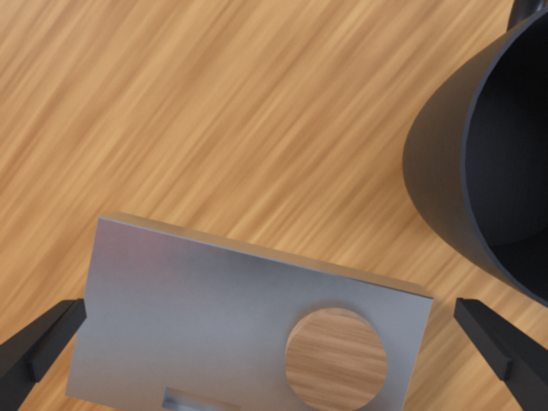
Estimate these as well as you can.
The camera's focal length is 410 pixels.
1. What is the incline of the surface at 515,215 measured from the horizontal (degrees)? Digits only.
0
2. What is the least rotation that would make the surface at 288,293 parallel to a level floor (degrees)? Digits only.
0
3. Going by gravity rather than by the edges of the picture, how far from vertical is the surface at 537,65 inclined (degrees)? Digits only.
8
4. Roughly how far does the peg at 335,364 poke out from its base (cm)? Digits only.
0.8
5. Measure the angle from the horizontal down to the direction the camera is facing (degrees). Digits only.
84
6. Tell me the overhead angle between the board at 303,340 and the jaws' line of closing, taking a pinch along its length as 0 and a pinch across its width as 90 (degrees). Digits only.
13
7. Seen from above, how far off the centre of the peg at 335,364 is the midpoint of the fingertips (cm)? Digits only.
3.8
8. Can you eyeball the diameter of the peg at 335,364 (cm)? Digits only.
3.6
